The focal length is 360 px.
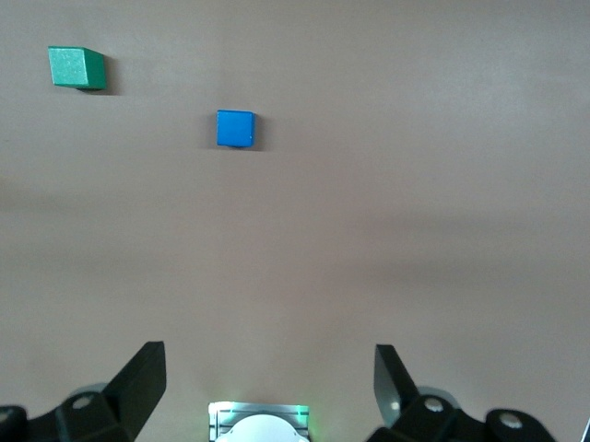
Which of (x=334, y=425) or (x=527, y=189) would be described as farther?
(x=334, y=425)

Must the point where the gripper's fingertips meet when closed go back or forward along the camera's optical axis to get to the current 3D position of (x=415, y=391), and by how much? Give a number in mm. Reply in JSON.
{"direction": "back", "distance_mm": 48}

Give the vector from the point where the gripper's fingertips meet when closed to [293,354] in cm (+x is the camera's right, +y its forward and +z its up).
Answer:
(0.4, 50.2, -18.9)

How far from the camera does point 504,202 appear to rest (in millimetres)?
597

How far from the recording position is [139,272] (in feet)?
2.025

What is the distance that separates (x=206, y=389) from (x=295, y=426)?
195mm

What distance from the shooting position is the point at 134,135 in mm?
558

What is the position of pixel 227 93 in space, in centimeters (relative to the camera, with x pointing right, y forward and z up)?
(-10.7, 54.5, 19.8)

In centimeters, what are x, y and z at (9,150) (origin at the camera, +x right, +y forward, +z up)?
(-45.5, 55.9, 11.4)

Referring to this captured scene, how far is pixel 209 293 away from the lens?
24.82 inches

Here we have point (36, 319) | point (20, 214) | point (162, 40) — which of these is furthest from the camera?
point (36, 319)

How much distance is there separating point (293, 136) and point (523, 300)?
50.9 centimetres

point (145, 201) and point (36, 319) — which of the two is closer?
point (145, 201)

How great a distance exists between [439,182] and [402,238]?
111 mm

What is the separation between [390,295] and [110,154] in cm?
52.8

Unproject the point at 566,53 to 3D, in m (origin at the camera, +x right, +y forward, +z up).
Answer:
(0.409, 0.538, 0.257)

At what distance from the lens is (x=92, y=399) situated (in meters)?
0.109

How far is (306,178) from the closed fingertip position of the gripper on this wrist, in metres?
0.439

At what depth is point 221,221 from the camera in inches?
23.52

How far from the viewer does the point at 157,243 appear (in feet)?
1.984

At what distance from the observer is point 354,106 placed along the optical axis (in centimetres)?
55.4

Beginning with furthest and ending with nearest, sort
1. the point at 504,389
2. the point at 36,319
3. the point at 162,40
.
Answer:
the point at 504,389 → the point at 36,319 → the point at 162,40

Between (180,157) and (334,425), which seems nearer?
(180,157)

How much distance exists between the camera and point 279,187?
585 mm

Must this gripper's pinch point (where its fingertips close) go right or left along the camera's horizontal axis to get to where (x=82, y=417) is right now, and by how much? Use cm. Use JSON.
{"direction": "left", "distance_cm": 4.9}

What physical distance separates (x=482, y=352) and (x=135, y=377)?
0.711 metres

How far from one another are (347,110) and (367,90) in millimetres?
42
